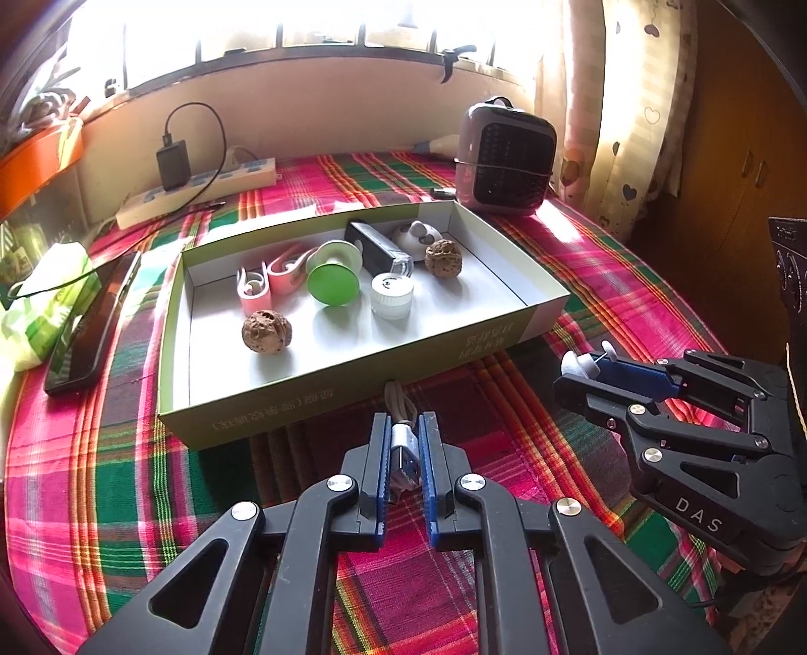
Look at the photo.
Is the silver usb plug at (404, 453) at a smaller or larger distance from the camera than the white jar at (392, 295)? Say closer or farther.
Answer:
closer
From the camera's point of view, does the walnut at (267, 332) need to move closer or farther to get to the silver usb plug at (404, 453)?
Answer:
closer
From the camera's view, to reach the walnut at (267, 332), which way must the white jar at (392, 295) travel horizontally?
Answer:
left
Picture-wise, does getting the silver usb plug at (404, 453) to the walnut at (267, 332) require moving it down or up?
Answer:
up
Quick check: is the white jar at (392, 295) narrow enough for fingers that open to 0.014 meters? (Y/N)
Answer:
N
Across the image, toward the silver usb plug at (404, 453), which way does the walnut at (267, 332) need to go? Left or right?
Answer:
right
